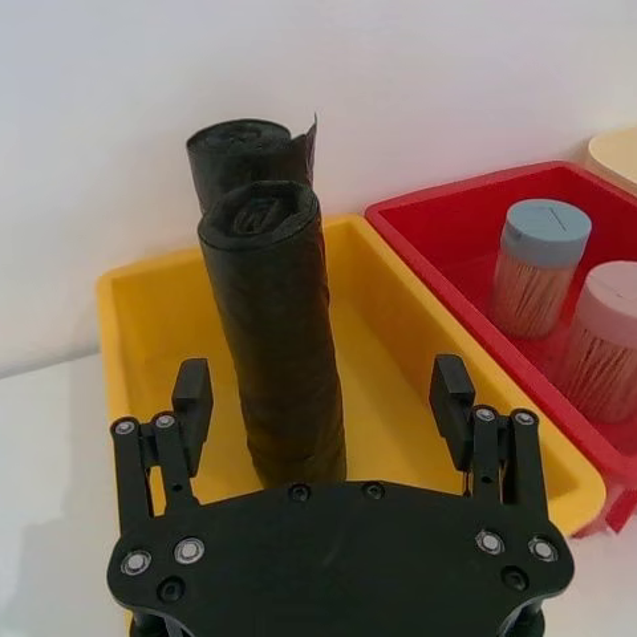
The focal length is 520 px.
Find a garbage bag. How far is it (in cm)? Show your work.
Pixel: (275, 332)
Opposite edges: (228, 339), (329, 327)
Span in the image = √((329 − 228)² + (339 − 327)²) = 102 px
Real span ≈ 4.5 cm
Distance = focal length × real span / span in the image = 520 × 4.5 / 102 = 22.9 cm
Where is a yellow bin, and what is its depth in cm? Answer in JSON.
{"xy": [129, 285], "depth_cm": 35.1}
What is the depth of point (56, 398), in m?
0.361
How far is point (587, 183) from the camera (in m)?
0.404
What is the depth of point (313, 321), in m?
0.223
